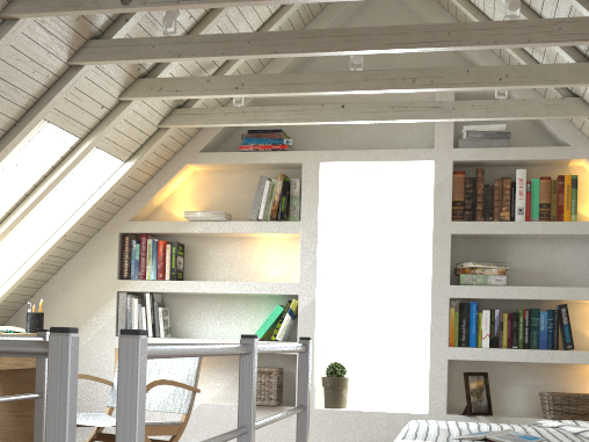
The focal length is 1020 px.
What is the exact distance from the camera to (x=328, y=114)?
505 cm

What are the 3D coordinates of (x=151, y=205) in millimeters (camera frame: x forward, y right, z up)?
(5805, -819, 85)

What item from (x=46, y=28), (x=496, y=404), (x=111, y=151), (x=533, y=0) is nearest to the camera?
(x=46, y=28)

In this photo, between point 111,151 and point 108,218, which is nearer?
point 111,151

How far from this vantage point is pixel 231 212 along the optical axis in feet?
19.1

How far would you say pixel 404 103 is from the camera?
4.99 metres

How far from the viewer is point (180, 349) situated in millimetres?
1582

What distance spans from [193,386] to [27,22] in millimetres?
1763

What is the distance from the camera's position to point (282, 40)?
388 centimetres

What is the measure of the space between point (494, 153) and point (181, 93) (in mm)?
1775

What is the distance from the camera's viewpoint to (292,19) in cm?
544

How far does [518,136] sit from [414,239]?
77 centimetres

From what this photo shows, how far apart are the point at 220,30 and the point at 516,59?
148 centimetres

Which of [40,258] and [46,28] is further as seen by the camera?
[40,258]

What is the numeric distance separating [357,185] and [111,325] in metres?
1.59

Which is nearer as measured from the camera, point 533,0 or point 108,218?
point 533,0

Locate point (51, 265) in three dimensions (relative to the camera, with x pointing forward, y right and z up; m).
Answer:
(5.60, -1.35, -0.24)

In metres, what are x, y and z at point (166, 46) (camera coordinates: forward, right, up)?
(3.95, -0.49, 0.66)

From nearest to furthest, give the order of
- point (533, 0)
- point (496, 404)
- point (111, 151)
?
1. point (533, 0)
2. point (111, 151)
3. point (496, 404)

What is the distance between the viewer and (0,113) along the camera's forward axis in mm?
3929

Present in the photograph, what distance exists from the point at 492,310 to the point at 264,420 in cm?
326

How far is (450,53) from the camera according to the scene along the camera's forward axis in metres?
5.73

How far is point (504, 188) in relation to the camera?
543 cm
